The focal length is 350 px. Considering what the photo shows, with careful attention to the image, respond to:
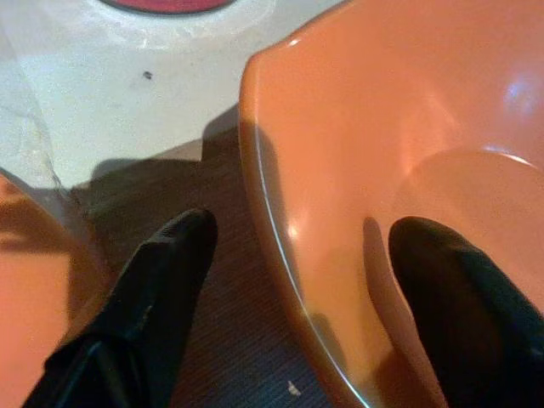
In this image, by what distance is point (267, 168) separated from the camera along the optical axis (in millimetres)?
93

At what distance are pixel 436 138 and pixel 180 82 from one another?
126 mm

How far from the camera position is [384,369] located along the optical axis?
0.278ft

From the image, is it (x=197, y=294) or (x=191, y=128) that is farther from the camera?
(x=191, y=128)

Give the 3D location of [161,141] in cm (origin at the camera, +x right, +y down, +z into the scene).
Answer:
(-5.2, -2.9, 15.6)

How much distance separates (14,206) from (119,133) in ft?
0.174

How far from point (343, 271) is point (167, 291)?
5.0cm

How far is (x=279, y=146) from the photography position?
0.326 ft

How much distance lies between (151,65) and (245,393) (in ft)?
0.534

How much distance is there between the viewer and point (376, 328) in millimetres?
93

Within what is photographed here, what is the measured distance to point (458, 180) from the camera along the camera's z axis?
14.5cm

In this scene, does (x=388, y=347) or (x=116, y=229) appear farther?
(x=116, y=229)

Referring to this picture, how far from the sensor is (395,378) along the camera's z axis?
85 millimetres

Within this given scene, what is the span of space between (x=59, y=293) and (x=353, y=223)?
0.094 meters

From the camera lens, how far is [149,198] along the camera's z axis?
14.1 cm

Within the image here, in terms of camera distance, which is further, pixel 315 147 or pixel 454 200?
pixel 454 200

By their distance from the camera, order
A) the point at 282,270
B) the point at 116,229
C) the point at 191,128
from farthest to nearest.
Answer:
the point at 191,128 → the point at 116,229 → the point at 282,270

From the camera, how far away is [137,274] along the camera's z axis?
0.220 ft

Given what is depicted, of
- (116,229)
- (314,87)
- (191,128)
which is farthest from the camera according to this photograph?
(191,128)

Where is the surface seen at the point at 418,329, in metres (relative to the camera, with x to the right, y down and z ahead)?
(0.035, 0.031, 0.087)

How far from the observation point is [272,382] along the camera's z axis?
0.109 m

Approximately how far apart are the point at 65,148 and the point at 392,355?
148 mm

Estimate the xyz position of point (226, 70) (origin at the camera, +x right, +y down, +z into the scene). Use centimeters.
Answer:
(-2.7, -7.3, 18.8)
